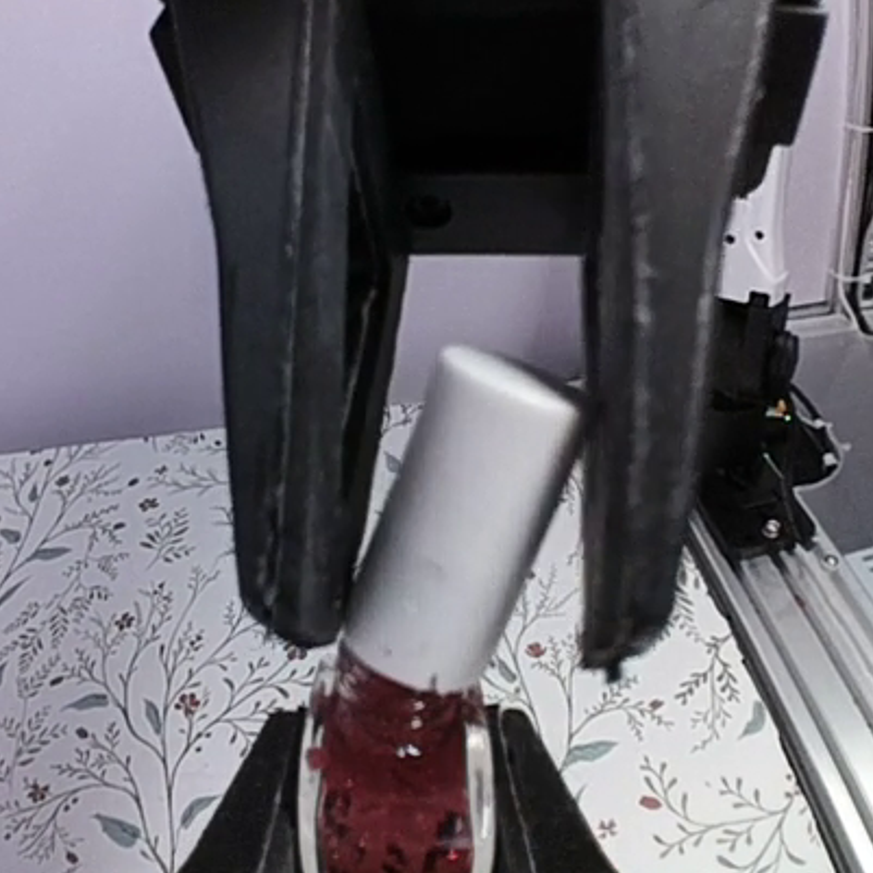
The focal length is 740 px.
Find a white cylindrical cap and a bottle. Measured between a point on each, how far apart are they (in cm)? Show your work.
White cylindrical cap: pixel (495, 443), depth ≈ 6.6 cm
Bottle: pixel (397, 824), depth ≈ 6.5 cm
Gap across the image ≈ 4.0 cm
Depth gap = 6.6 − 6.5 = 0.1 cm
Straight-line distance = √(gap across the image² + depth gap²) = √(4.0² + 0.1²) = 4.0 cm
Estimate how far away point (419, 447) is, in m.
0.070
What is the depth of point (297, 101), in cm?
6.8
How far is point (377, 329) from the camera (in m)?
0.103
